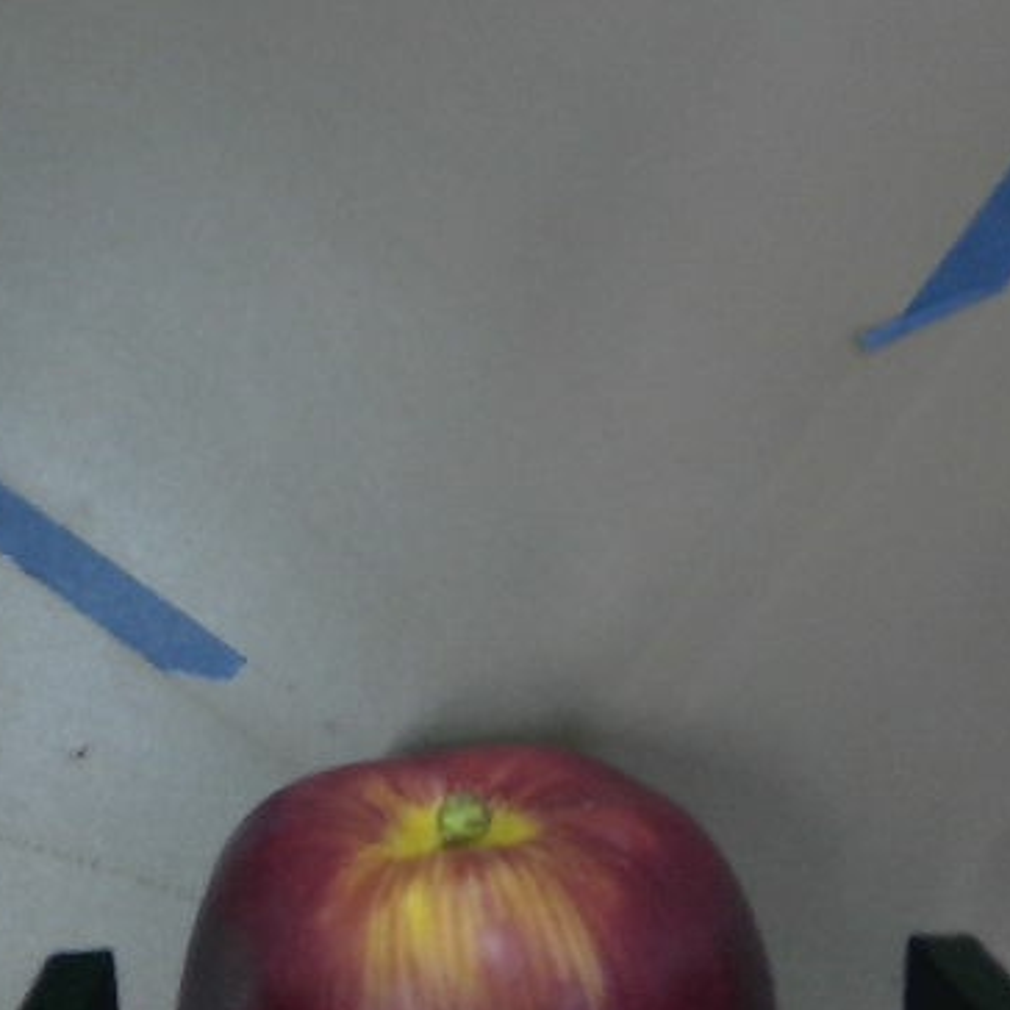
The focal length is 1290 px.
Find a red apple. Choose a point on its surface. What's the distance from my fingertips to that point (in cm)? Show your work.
Where the fingertips would meet: pixel (502, 972), depth ≈ 16.0 cm
Red apple: pixel (473, 958), depth ≈ 14.7 cm
Ahead = object depth − fingertip depth = 14.7 − 16.0 = -1.3 cm
Right of the fingertips ≈ -0.4 cm
Down from the fingertips ≈ -0.6 cm
Total distance = √(ahead² + right² + down²) = √((-1.3)² + (-0.4)² + (-0.6)²) = 1.5 cm
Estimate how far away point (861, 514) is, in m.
0.194
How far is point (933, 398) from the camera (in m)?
0.192
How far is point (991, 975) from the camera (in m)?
0.132
